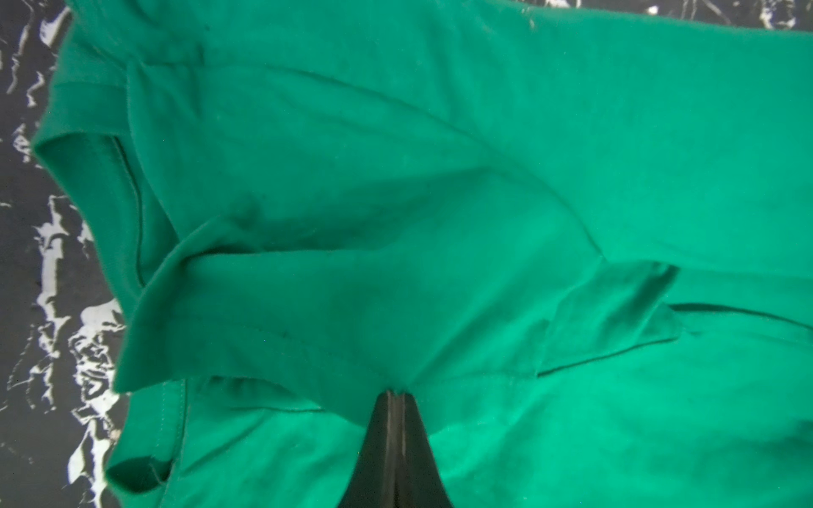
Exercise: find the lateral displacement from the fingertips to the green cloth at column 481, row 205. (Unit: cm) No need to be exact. 3 centimetres to the right
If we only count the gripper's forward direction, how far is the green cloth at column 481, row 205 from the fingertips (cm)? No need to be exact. 5 centimetres
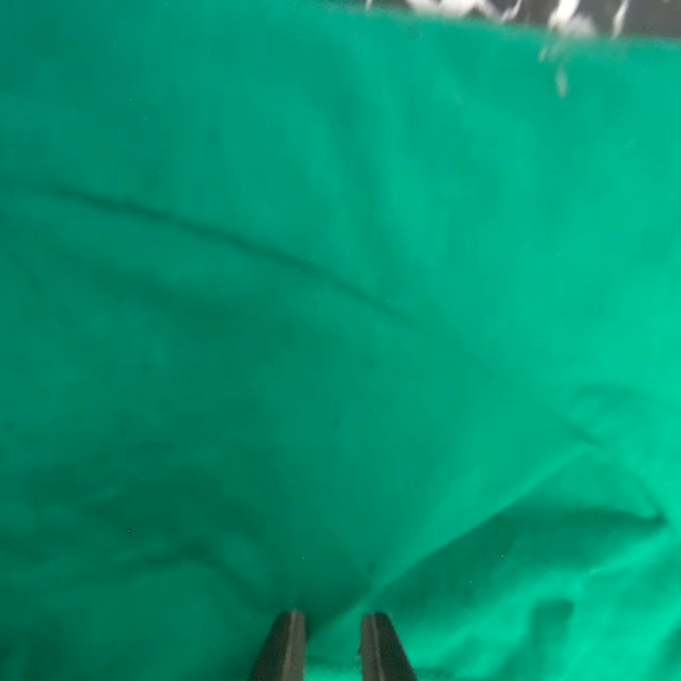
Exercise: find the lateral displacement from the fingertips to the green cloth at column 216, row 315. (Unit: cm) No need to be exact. 3 centimetres to the left
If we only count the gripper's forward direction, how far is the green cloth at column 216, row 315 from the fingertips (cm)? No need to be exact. 3 centimetres
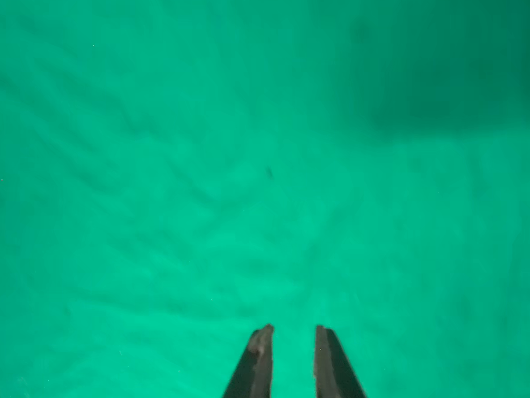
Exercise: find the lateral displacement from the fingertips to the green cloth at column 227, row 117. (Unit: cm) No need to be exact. 4 centimetres to the left
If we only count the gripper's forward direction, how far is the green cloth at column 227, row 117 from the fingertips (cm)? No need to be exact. 9 centimetres
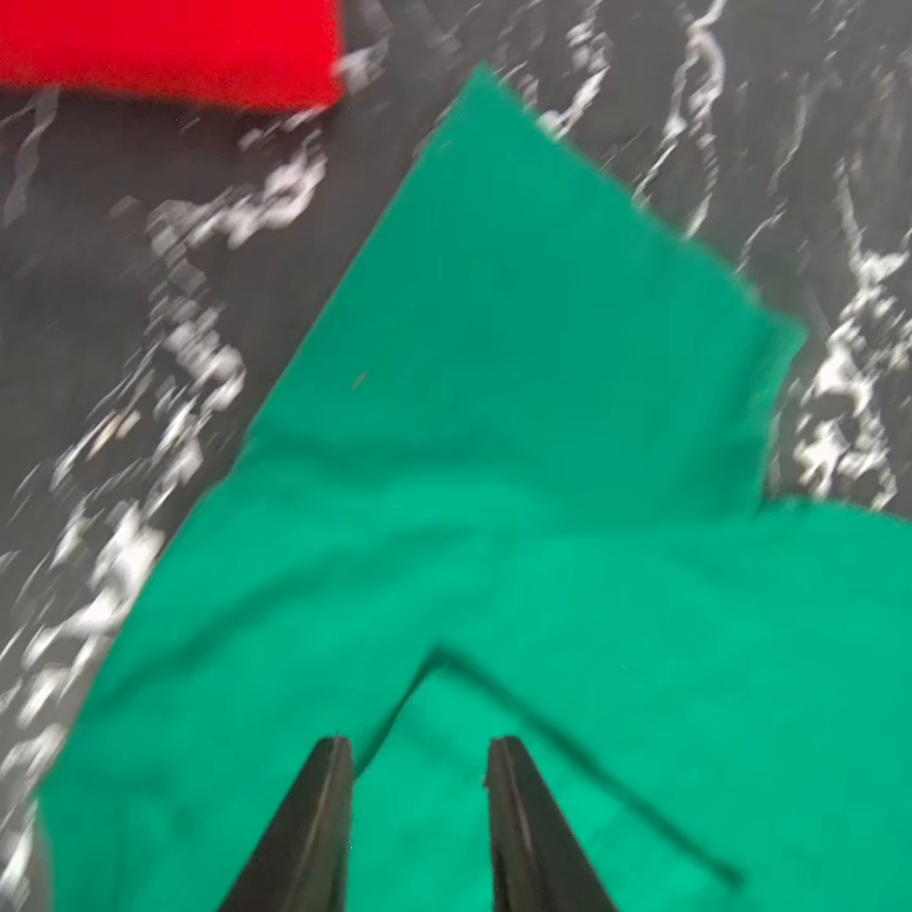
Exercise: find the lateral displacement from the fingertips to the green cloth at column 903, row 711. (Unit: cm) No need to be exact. 21 centimetres to the right
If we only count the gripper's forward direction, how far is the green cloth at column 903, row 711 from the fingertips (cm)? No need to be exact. 10 centimetres
